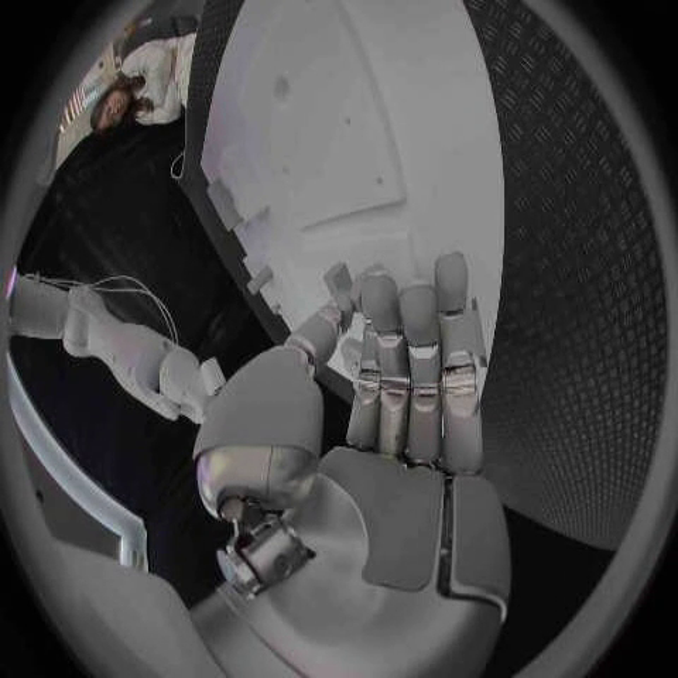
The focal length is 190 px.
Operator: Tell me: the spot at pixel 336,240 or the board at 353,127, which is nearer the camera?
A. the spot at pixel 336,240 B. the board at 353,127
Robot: B. the board at 353,127
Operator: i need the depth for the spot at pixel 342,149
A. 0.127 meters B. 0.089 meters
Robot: B. 0.089 meters
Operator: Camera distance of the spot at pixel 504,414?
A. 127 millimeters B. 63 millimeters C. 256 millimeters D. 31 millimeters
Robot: A. 127 millimeters
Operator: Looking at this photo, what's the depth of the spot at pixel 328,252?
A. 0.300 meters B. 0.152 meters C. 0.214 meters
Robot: B. 0.152 meters
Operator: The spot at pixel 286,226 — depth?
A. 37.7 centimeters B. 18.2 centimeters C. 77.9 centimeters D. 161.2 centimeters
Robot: B. 18.2 centimeters
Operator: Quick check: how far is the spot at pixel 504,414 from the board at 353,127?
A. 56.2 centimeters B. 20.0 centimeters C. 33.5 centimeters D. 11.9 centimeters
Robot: B. 20.0 centimeters
